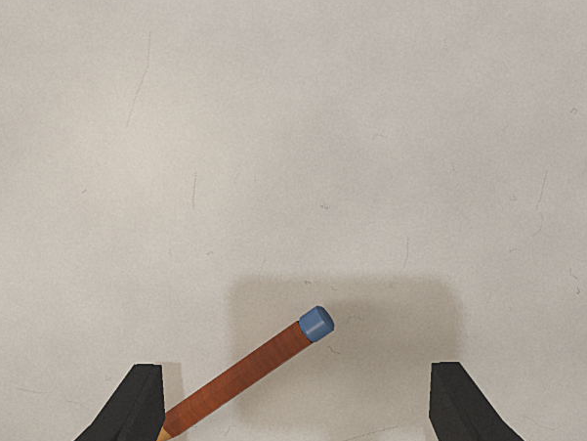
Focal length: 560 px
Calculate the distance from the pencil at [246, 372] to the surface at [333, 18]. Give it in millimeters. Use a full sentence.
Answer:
The direct distance between the pencil at [246, 372] and the surface at [333, 18] works out to 111 millimeters.
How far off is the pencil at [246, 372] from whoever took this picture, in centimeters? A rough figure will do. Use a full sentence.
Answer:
Measured from the camera, the pencil at [246, 372] is 18 centimeters away.
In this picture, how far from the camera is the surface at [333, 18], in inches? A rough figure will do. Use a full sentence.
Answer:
The range from the camera to the surface at [333, 18] is 6 inches.
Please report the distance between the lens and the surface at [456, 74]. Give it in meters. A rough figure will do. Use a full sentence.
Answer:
The estimated depth of the surface at [456, 74] from the camera is 0.16 meters.
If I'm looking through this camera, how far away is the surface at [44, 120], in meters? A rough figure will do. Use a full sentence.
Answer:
The surface at [44, 120] sits 0.16 meters from the camera.
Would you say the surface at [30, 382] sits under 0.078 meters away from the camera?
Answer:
No.
